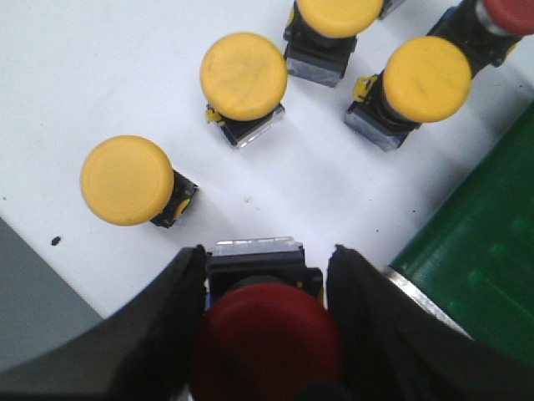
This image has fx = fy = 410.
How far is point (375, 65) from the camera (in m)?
0.257
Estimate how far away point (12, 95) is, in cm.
24.9
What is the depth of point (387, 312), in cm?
8.5
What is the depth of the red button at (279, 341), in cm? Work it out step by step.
Actual size ≈ 3.6 cm
Edges: (197, 341), (338, 341)
Size in the image = 338 - 197 = 141 px
Distance = focal length * actual size / size in the image = 410 * 3.6 / 141 = 10.5 cm
